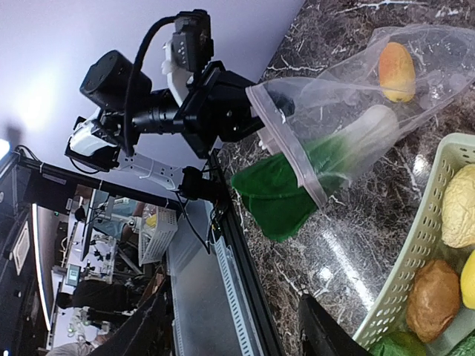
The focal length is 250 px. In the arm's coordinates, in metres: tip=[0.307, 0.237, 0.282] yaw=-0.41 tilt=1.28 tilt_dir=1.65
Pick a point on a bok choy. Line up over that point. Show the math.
Bok choy: at (319, 164)
Spot straight below the gripper: (415, 291)
Offset right in the picture ≈ -0.010 m
Offset up in the picture ≈ 0.110 m
Picture right, in the arm's axes = (cos(yaw), sin(yaw)) = (cos(-0.41), sin(-0.41)) = (0.917, -0.399)
Picture up, in the arm's axes = (-sin(yaw), cos(yaw)) = (0.399, 0.917)
Move = offset right · picture right + offset up · picture up = -0.010 · (0.917, -0.399) + 0.110 · (0.399, 0.917) = (0.035, 0.105) m
New position = tip + move = (0.307, 0.237) + (0.035, 0.105) = (0.342, 0.342) m
Distance to move = √(0.035² + 0.105²) = 0.111 m
Lined up before moving (within 0.02 m)? 0.111 ≥ 0.02, so no
